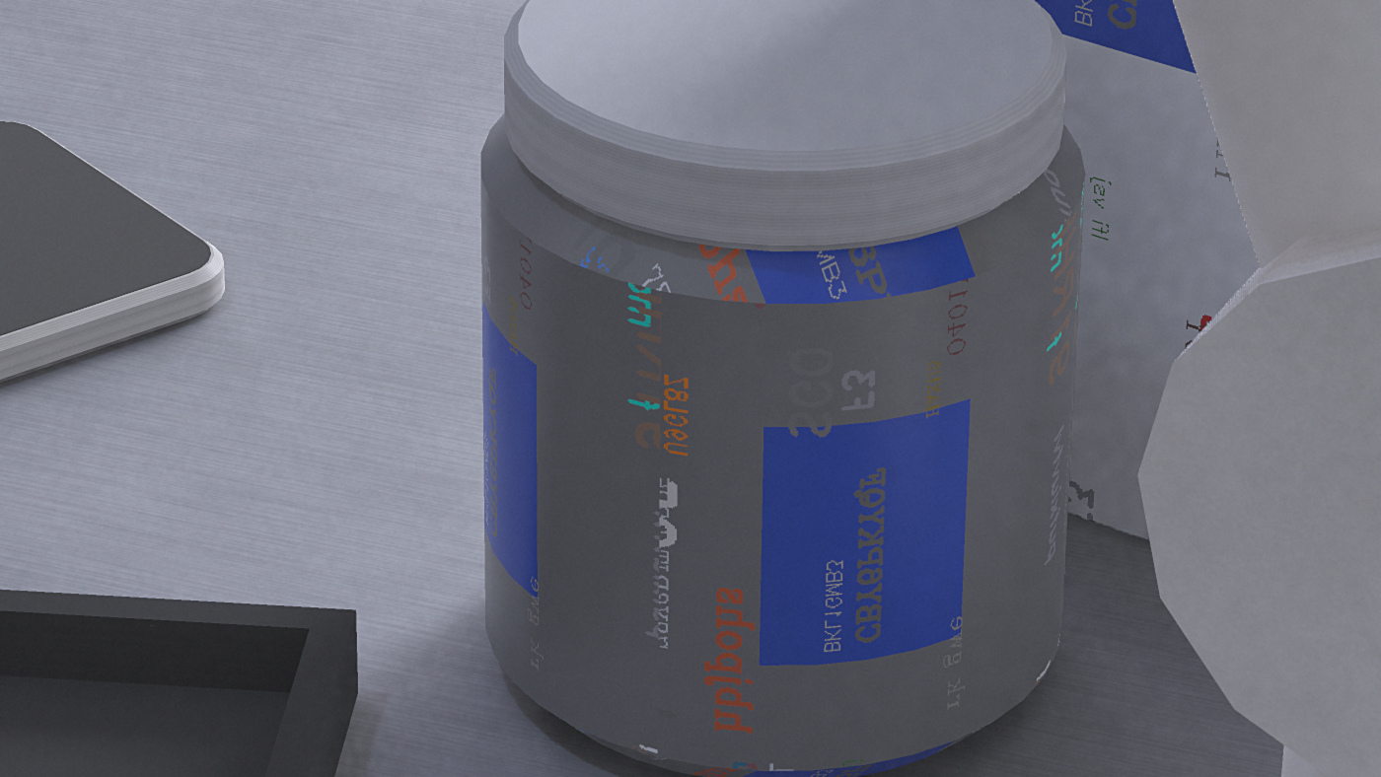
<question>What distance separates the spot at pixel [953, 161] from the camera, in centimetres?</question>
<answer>69.2</answer>
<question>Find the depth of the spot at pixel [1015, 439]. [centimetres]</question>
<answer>71.8</answer>
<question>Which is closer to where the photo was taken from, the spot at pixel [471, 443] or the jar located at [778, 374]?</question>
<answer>jar located at [778, 374]</answer>
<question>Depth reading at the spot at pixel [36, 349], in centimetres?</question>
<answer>83.5</answer>
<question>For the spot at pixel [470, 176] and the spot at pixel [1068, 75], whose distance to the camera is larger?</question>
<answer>spot at pixel [470, 176]</answer>
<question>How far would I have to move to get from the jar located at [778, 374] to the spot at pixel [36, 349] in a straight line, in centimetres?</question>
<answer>18.2</answer>
